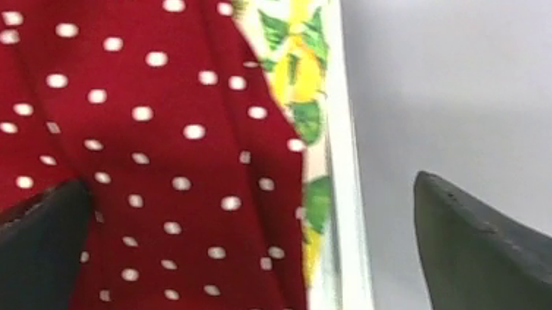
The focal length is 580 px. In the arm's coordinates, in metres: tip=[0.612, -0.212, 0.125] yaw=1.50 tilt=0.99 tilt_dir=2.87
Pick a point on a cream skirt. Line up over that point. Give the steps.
Cream skirt: pixel (289, 38)
Going straight down, the gripper lands at: (248, 189)
Offset right in the image: about 0.025 m
Offset up in the image: about 0.049 m
Image right, in the arm's axes = (cos(yaw), sin(yaw)) = (cos(1.50), sin(1.50)) = (0.071, 0.997)
Image up, in the arm's axes = (-sin(yaw), cos(yaw)) = (-0.997, 0.071)
Move = offset right * image right + offset up * image up = 0.025 * (0.071, 0.997) + 0.049 * (-0.997, 0.071) = (-0.047, 0.028) m
Target = tip + move = (0.612, -0.212) + (-0.047, 0.028) = (0.565, -0.184) m
Length of the move = sqrt((-0.047)^2 + 0.028^2) = 0.055 m
Lined up already (within 0.02 m)? 0.055 >= 0.02, so no
